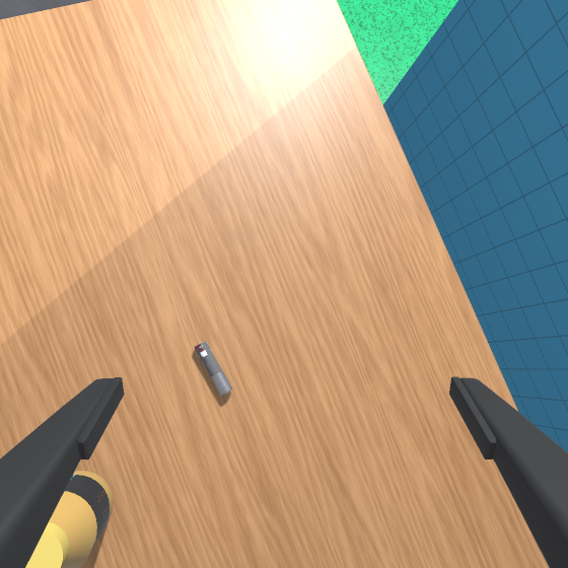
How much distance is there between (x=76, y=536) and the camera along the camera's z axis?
0.278 meters

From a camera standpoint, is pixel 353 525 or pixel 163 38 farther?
pixel 163 38

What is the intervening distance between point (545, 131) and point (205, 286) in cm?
50.9

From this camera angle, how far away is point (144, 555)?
35.7cm

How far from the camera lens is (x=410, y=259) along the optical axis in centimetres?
43.6

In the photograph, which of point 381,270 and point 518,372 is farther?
point 518,372

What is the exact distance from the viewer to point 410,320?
0.426 meters

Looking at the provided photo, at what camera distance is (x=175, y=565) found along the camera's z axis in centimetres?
35.9

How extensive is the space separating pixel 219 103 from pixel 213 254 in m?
0.136

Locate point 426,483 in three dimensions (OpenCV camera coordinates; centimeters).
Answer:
(11.9, 16.6, 40.4)

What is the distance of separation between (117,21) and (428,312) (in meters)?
0.375

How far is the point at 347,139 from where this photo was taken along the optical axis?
445 mm

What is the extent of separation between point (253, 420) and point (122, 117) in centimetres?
27.5

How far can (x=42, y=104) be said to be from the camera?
399 millimetres

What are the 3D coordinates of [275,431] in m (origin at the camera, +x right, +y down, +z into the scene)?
(-0.007, 0.119, 0.389)

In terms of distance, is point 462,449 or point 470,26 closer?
point 462,449

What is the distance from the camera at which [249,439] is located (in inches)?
15.12
